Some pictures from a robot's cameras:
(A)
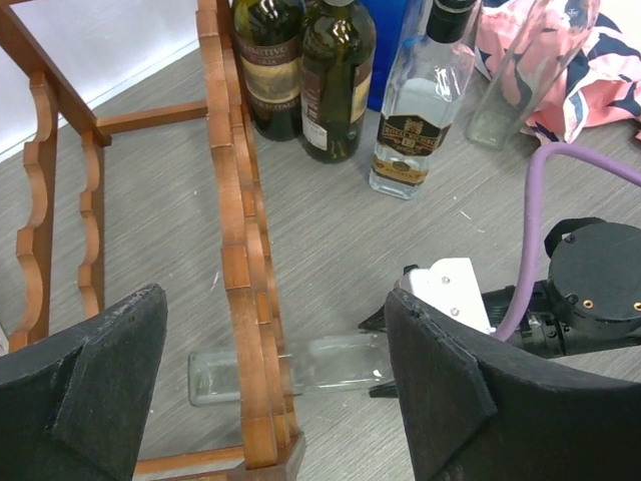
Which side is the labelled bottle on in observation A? Right.
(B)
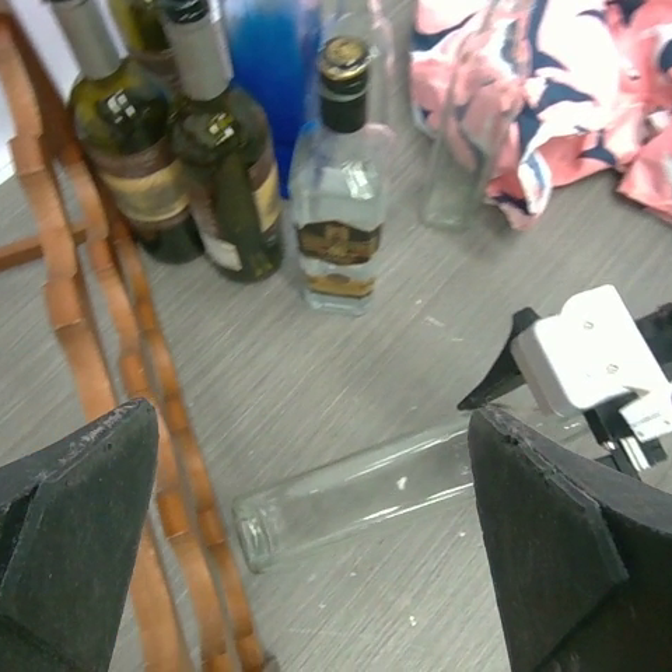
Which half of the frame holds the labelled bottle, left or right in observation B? Left.
